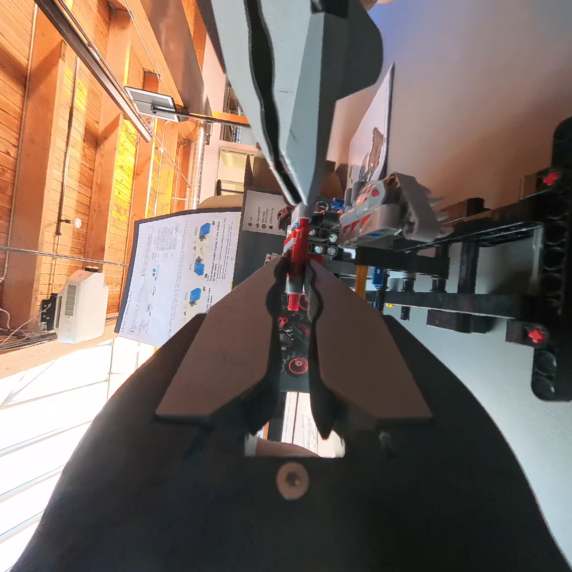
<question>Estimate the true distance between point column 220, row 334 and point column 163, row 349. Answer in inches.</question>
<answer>0.6 inches.</answer>
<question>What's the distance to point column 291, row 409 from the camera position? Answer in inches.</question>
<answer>25.5 inches.</answer>
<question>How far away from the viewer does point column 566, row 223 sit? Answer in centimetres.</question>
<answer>7.9 centimetres.</answer>
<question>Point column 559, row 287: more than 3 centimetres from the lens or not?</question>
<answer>Yes.</answer>
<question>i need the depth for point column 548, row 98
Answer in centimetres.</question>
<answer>10.7 centimetres.</answer>
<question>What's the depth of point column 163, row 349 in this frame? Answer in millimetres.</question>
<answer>82 millimetres.</answer>
